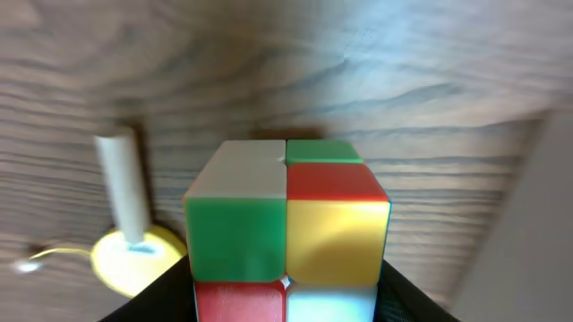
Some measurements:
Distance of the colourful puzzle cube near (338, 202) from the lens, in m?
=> 0.066
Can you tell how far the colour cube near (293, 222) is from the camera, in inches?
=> 2.6
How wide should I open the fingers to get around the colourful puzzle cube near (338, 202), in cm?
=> 2.3
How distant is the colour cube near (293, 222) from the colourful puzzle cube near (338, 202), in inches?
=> 0.4
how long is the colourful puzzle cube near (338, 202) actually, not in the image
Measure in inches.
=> 1.3
